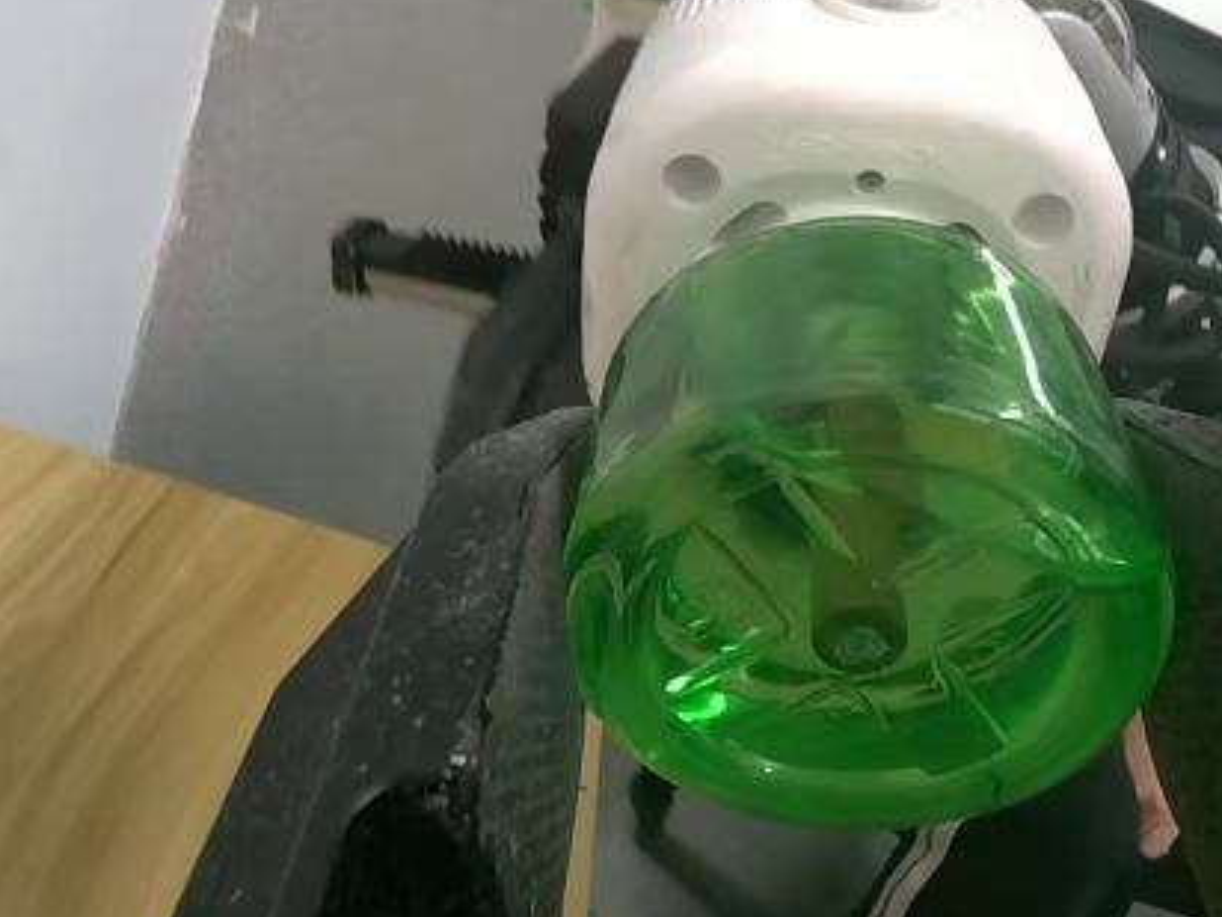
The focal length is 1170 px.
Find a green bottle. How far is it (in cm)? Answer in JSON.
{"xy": [876, 595], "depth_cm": 8.3}
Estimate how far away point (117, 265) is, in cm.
62.0
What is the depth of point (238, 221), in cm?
68.6
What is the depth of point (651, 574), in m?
0.08
